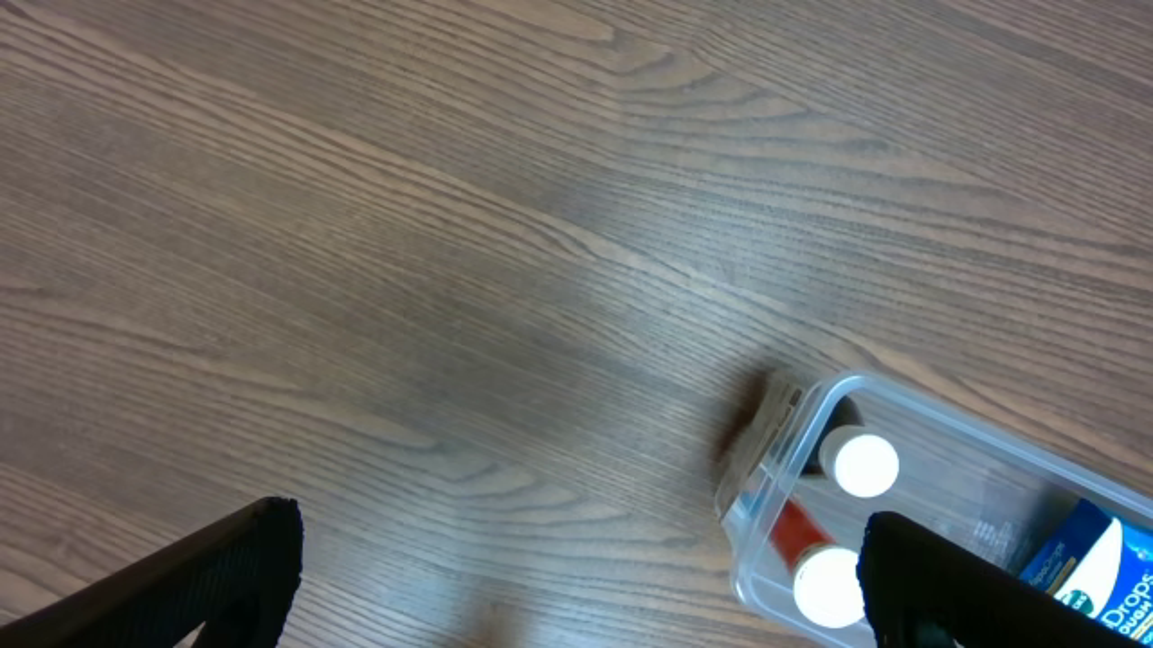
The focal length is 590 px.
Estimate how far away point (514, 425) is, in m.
0.378
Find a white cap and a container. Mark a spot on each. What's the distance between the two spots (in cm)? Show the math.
White cap: at (858, 456), depth ~ 26.4 cm
Container: at (982, 486), depth ~ 38.5 cm
Gap in the image plane ~ 14.9 cm
Depth gap = 38.5 - 26.4 = 12.1 cm
Distance = sqrt(gap in the image plane**2 + depth gap**2) = sqrt(14.9**2 + 12.1**2) = 19.2 cm
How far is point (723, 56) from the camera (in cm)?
36.1
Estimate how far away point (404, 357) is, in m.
0.374
